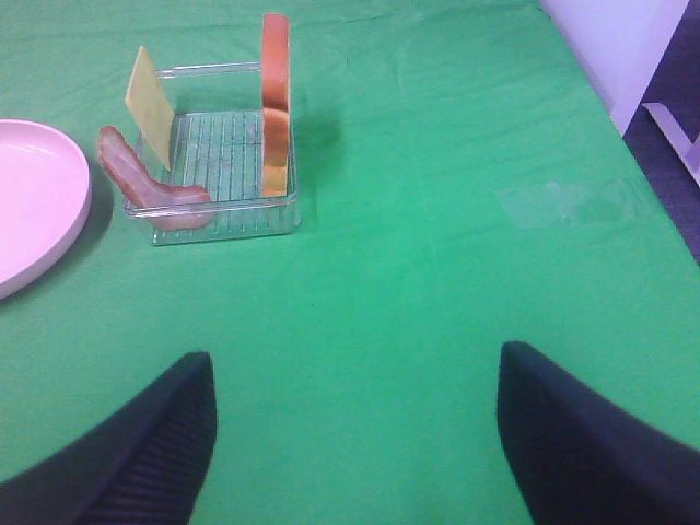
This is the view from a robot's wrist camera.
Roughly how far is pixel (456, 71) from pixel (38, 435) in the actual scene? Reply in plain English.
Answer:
Approximately 51 cm.
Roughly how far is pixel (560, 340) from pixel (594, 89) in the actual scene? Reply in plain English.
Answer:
Approximately 31 cm.
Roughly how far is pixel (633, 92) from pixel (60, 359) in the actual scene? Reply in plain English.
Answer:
Approximately 62 cm.
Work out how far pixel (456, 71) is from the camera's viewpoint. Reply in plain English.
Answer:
Approximately 60 cm.
